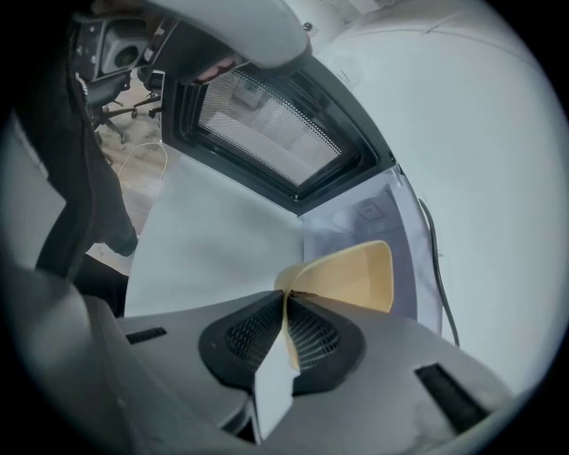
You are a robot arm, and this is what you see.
Estimate depth: point (160, 237). Report lengths in cm. Round it. Don't use digits.
Answer: seventeen centimetres
Taking depth into account, what's the distance between point (160, 237) and point (287, 107), in cm? Round it. Don't use digits.
Answer: twenty-seven centimetres
Quick one: depth of point (266, 163), in cm? Round it. Don't use digits.
Answer: twenty-three centimetres
Which has more distance from the camera: point (287, 107) or point (273, 262)?
Answer: point (273, 262)
